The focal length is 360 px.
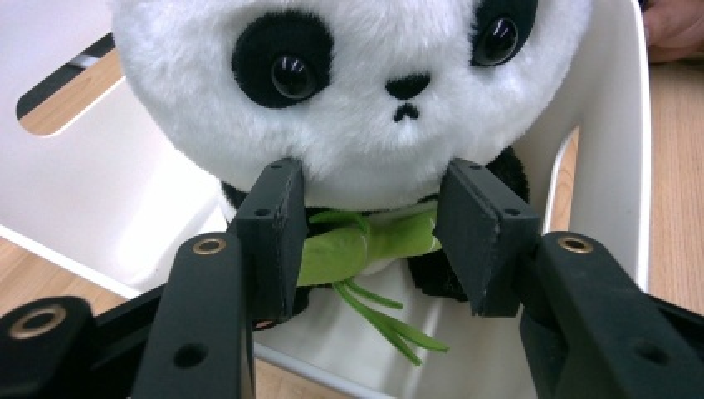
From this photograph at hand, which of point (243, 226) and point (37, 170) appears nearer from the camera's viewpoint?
point (243, 226)

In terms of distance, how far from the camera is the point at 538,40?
0.101m

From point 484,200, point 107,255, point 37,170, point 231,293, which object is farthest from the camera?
point 107,255

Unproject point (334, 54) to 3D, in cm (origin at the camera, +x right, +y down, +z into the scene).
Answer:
(-0.4, -3.6, 8.9)

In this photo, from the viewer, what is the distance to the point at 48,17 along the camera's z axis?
0.636ft

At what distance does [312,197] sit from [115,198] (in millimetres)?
213

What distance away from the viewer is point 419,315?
0.213 metres

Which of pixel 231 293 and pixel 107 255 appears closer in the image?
pixel 231 293

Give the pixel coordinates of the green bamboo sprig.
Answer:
[366,241]

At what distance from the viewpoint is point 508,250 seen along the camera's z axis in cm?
7.7

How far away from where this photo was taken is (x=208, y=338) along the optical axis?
52 mm

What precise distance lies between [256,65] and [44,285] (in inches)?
9.80

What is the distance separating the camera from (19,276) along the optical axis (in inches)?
9.54

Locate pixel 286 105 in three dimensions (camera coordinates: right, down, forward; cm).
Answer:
(-1.8, -2.6, 9.9)

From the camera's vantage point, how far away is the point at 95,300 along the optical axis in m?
0.228

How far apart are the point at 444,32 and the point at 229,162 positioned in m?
0.066

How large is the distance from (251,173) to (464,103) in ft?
0.206

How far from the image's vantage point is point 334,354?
0.665ft
